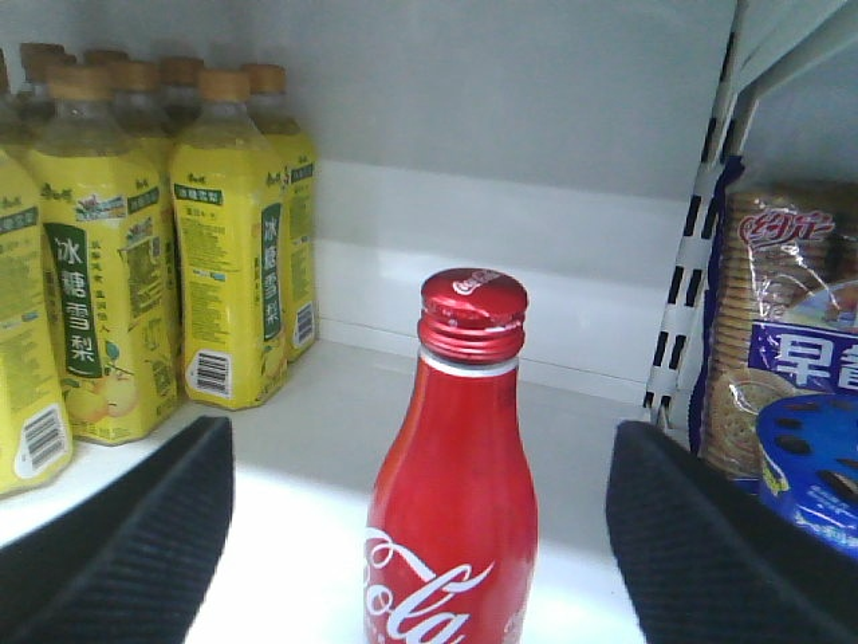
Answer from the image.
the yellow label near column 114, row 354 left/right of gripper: left
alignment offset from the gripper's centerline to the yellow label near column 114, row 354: 17.5 cm left / 9.3 cm down
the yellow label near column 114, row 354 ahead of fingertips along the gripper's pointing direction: 24.5 cm
